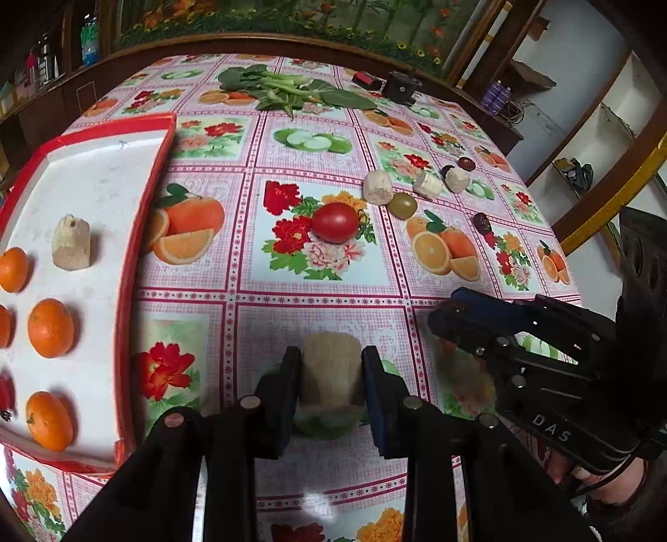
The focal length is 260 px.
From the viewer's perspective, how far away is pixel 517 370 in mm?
89

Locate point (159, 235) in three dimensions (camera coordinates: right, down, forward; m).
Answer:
(-0.122, -0.036, 0.150)

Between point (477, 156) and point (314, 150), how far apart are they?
0.340 metres

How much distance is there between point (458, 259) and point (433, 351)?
0.337 feet

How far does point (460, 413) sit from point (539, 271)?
253 millimetres

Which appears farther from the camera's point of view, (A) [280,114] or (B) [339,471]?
(A) [280,114]

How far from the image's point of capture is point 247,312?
146mm

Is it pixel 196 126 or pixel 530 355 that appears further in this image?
pixel 196 126

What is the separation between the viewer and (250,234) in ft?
0.562

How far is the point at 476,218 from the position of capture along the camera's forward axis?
0.256m

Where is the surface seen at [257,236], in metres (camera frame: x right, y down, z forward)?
(-0.051, -0.036, 0.172)

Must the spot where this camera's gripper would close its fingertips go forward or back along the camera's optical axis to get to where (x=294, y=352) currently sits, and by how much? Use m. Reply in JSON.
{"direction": "back", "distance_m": 0.020}

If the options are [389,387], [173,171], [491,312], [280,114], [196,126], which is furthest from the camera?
[280,114]

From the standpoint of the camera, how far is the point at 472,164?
320mm

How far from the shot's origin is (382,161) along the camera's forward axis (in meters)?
0.261

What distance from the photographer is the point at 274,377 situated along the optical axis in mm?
94

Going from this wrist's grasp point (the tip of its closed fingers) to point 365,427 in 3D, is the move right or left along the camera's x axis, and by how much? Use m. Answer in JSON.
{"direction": "right", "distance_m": 0.021}

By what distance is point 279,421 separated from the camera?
0.072 m

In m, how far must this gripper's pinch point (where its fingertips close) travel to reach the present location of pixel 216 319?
0.069

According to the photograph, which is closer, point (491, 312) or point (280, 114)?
point (491, 312)

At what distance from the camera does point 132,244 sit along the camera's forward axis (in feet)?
0.380

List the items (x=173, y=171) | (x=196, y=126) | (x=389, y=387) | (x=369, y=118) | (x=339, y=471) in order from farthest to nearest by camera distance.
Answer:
(x=369, y=118) > (x=196, y=126) > (x=173, y=171) > (x=339, y=471) > (x=389, y=387)

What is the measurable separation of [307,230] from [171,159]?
0.509 feet

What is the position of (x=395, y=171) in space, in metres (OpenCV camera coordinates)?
(0.073, -0.129, 0.259)

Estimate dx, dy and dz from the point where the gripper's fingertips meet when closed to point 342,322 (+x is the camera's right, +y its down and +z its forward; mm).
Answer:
(8, -12, 30)

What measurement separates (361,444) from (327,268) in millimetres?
116

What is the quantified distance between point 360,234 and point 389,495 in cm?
18.9
